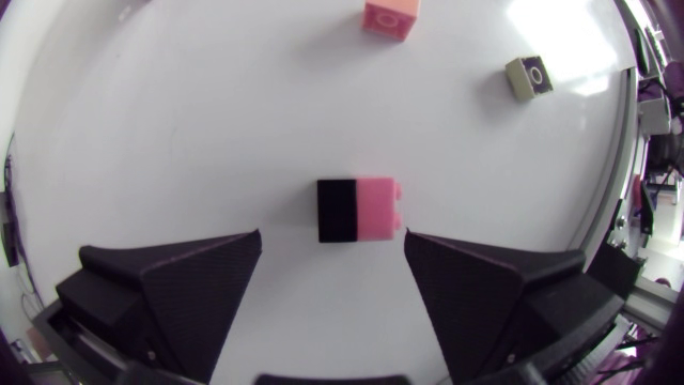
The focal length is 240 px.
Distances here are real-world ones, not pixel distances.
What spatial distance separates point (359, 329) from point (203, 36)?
0.817ft

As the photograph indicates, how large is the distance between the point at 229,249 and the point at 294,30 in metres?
0.143

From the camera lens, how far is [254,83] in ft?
0.479

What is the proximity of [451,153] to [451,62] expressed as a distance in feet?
0.214

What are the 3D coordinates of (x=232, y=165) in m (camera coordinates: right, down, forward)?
(-0.065, -0.006, 0.148)

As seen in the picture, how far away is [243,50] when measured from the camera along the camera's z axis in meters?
0.145

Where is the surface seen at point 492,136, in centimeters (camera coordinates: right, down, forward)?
(11.3, -2.7, 14.3)

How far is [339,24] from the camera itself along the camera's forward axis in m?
0.143

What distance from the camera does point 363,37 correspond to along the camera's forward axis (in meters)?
0.143

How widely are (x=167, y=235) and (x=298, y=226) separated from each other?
0.351 ft

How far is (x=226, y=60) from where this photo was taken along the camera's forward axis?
0.479 feet

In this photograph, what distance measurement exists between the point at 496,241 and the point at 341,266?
0.383 feet

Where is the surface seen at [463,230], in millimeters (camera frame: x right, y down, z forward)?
(90, 38, 146)

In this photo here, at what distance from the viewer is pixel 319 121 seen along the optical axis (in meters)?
0.146

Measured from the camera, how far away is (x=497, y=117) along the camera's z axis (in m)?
0.143

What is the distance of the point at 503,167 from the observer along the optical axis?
0.144 meters

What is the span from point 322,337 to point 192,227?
124 millimetres

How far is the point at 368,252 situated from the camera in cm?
14.8
